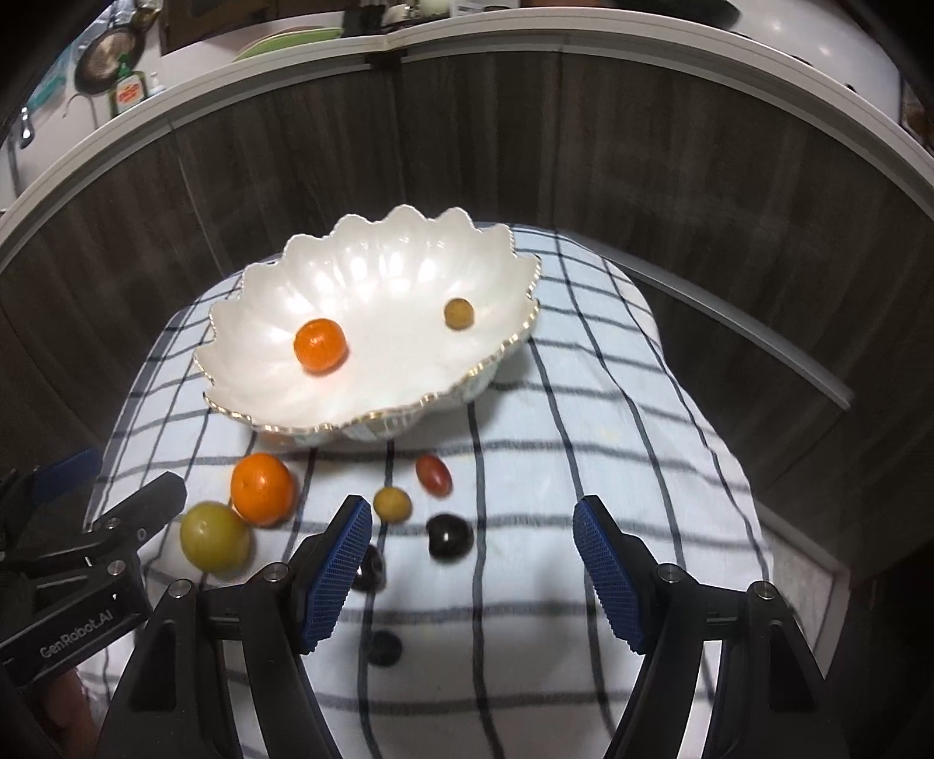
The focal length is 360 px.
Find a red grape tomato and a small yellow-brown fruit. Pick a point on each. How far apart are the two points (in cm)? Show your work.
Red grape tomato: at (434, 473), depth ≈ 21.5 cm
Small yellow-brown fruit: at (457, 313), depth ≈ 29.6 cm
Offset across the image ≈ 11.8 cm
Depth offset = 29.6 − 21.5 = 8.1 cm
Total distance = √(offset across the image² + depth offset²) = √(11.8² + 8.1²) = 14.3 cm
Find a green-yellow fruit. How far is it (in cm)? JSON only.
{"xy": [214, 536], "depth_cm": 16.1}
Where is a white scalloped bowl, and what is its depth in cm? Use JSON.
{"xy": [244, 303], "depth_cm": 28.6}
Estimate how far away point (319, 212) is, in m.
0.598
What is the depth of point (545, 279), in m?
0.360
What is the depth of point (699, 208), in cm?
36.3
